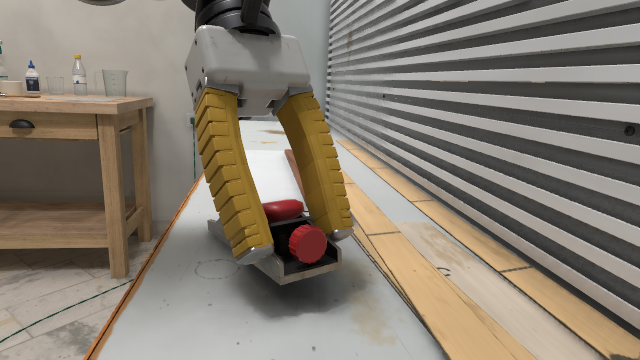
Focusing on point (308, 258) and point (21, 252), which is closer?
point (308, 258)

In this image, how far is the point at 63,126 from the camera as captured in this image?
181.6 cm

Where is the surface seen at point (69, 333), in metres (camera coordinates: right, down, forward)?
(-0.995, 0.610, 1.579)

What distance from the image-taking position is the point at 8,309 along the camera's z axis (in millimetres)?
1716

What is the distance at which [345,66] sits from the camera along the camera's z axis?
1.11m

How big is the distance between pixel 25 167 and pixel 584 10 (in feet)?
9.37

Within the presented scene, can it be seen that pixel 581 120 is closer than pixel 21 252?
Yes

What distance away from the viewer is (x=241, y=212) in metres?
0.25

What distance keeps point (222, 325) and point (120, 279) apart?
2047 millimetres

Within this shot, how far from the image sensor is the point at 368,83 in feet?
3.04

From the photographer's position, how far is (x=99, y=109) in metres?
1.77

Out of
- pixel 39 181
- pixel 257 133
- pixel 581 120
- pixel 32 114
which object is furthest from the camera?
pixel 39 181

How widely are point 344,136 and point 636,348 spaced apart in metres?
0.93

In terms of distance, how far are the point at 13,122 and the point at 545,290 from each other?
2154 millimetres

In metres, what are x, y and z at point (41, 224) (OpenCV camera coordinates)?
(-1.416, 0.226, 2.021)

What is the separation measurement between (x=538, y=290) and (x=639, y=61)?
172 mm

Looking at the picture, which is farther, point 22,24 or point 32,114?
point 22,24

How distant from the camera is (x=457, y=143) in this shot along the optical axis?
0.48 metres

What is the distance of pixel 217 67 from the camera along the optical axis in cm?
27.5

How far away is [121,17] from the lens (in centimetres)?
225.3

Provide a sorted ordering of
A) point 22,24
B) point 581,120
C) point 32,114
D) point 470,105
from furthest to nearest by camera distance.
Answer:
point 22,24
point 32,114
point 470,105
point 581,120

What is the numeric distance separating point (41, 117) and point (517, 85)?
202.8 cm

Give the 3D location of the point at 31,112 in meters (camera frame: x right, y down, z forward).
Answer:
(-1.294, -0.303, 1.783)
